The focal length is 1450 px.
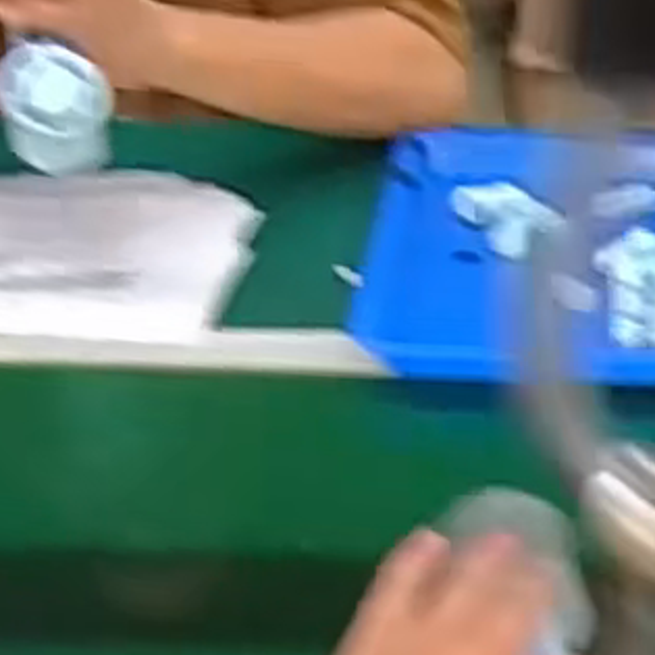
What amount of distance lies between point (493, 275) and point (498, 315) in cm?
5.2

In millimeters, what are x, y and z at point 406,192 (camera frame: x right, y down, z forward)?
(57, -96, 1047)

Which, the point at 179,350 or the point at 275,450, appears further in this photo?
the point at 275,450

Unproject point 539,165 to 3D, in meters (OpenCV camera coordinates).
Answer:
(0.159, -0.121, 1.093)

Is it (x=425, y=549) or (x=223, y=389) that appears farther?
(x=223, y=389)

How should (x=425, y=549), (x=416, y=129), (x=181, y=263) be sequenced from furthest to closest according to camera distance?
(x=416, y=129), (x=181, y=263), (x=425, y=549)

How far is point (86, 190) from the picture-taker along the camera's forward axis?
1032 mm

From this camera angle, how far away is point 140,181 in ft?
3.482

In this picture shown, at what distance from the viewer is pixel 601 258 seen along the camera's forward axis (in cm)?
94.9

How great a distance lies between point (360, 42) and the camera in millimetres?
1104

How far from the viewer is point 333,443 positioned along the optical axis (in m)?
1.010

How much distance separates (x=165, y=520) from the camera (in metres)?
0.984

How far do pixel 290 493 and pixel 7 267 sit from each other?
0.242 meters

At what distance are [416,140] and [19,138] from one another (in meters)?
0.316

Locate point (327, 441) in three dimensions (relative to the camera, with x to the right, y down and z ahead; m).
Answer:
(0.000, 0.080, 1.009)

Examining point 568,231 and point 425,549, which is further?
point 568,231

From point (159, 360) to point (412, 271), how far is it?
17.0 cm

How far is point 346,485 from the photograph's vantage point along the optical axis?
1.017 m

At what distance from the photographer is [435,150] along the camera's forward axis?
110.5 centimetres

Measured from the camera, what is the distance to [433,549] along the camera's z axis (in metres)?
0.536

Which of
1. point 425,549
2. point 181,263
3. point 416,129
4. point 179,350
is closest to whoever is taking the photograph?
point 425,549

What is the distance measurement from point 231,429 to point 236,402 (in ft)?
0.062

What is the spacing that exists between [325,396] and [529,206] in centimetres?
19.6
